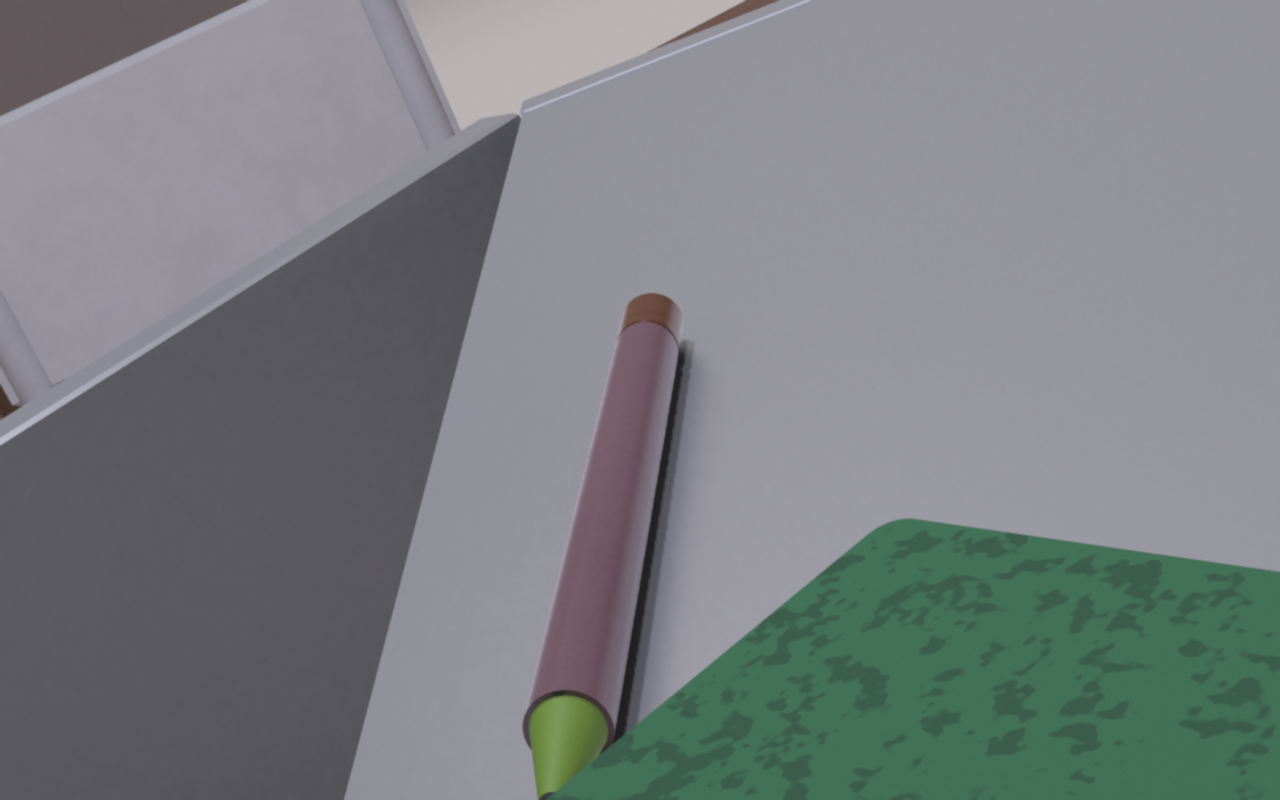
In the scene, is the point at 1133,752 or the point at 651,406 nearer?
the point at 1133,752

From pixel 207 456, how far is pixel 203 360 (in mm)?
20

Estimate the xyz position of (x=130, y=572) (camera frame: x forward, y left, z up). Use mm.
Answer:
(420, 105, -36)

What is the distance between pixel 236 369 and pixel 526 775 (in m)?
0.250

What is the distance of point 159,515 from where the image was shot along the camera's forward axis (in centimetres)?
42.5

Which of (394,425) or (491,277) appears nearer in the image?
(491,277)

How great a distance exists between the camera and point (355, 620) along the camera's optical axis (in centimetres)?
45.9

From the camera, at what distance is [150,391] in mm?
424

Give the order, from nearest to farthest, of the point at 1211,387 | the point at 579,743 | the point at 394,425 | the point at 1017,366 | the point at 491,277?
the point at 579,743 < the point at 1211,387 < the point at 1017,366 < the point at 491,277 < the point at 394,425

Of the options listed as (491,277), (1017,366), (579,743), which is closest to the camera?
(579,743)

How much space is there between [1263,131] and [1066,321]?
55mm

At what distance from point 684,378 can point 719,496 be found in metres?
0.043

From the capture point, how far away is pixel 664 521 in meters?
0.245

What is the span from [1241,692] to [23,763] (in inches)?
12.75

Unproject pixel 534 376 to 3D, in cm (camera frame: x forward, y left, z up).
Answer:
(31.1, 1.6, 0.4)

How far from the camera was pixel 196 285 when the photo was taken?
1.624 m

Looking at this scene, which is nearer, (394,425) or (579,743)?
(579,743)

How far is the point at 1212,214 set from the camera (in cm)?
26.6

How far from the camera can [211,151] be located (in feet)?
5.279

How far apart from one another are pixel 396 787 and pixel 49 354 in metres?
1.447

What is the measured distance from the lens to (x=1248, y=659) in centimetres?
13.0

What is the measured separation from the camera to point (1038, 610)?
0.146m

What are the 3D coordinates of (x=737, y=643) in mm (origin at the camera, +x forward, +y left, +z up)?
(158, -8, -19)
